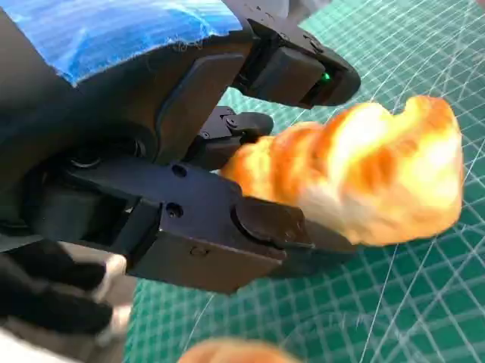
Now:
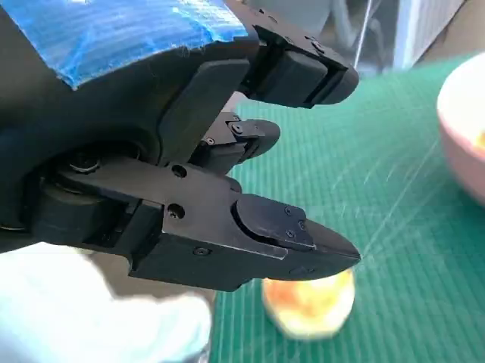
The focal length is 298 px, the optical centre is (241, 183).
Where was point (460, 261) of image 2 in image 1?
out of view
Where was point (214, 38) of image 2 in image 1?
moved
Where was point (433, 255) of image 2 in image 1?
out of view
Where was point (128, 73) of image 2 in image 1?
on the gripper
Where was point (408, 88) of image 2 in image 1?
out of view
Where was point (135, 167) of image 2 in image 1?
on the gripper
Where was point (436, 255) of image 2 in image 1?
out of view
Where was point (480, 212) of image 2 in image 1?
out of view
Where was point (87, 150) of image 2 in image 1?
on the gripper
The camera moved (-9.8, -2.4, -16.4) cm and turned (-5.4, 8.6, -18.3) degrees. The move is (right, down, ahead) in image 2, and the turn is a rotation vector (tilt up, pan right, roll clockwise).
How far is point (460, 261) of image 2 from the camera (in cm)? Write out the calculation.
Match in image 1: out of view, so can't triangulate
Estimated depth ≈ 26.3 cm
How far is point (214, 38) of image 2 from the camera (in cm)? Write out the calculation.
Match in image 1: it moved, so can't triangulate
Estimated depth ≈ 6.2 cm
